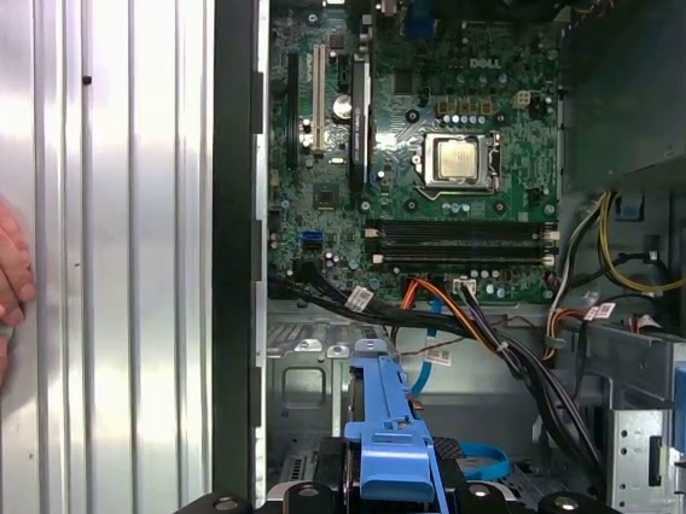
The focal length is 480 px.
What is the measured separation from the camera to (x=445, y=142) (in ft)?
1.318

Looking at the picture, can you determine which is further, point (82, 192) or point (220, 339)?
point (82, 192)

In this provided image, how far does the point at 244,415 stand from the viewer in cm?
24.2

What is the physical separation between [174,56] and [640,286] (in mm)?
431

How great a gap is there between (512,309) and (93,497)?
0.401m

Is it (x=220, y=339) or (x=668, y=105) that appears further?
(x=668, y=105)

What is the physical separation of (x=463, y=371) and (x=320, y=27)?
0.320 m

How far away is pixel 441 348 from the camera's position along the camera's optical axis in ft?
1.195

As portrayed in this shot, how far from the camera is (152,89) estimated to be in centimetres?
42.4

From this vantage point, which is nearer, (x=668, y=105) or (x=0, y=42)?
(x=668, y=105)

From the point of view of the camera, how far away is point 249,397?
0.802 feet

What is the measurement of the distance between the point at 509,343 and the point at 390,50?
0.852ft

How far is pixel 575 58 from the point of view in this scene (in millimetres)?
398

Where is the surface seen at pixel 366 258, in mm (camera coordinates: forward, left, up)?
(400, -20, -2)

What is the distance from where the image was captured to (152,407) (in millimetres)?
416

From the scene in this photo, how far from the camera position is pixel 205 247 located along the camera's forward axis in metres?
0.420

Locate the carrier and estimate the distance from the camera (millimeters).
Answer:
[389, 445], 123 millimeters

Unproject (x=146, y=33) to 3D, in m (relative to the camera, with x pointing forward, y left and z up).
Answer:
(0.425, 0.170, 0.195)
